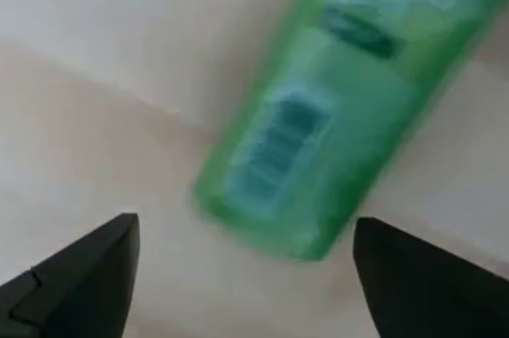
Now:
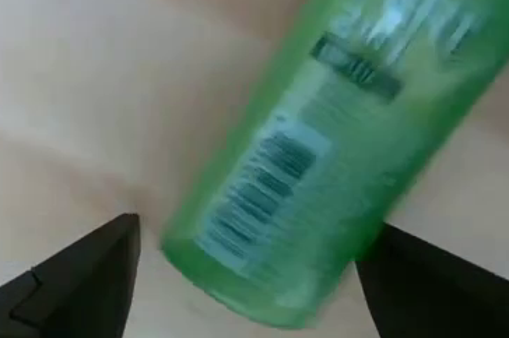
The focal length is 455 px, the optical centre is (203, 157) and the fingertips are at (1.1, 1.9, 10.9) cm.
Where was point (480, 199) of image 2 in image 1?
[484, 135]
